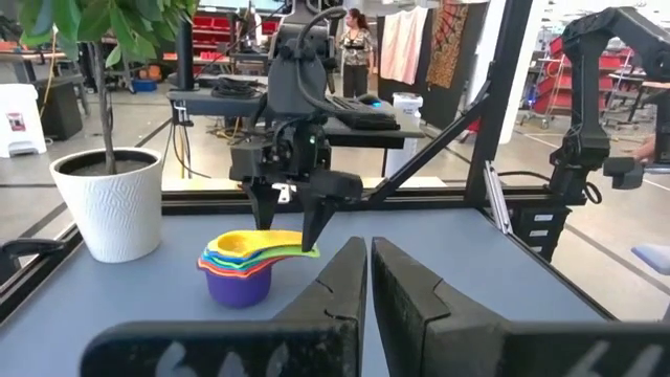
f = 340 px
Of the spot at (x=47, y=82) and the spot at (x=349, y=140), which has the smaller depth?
The spot at (x=349, y=140).
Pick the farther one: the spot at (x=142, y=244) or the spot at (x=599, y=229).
The spot at (x=599, y=229).
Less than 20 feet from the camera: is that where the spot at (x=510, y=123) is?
Yes.
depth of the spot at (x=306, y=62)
Around 1.2 feet.
